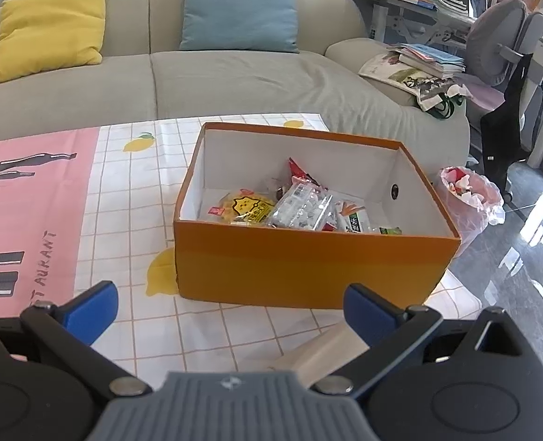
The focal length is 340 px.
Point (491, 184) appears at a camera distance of 39.7 inches.
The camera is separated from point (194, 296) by 14.8 inches.
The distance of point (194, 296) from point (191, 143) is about 14.4 inches.
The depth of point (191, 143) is 25.7 inches.
